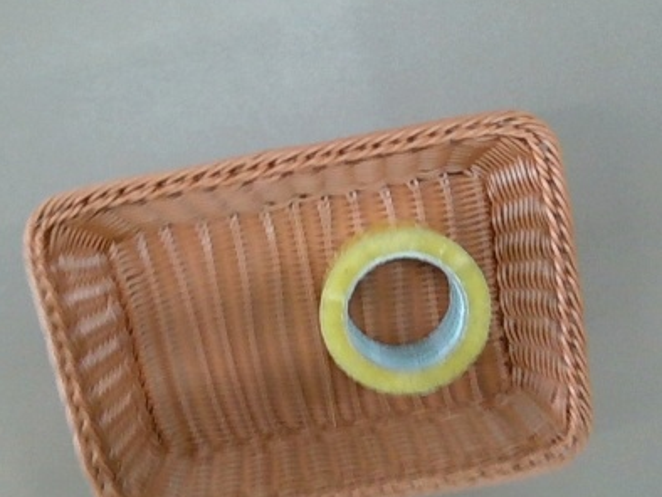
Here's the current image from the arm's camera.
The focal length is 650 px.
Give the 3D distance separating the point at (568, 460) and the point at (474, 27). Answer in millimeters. 302 millimeters
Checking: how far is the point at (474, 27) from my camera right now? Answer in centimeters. 45.7 centimeters
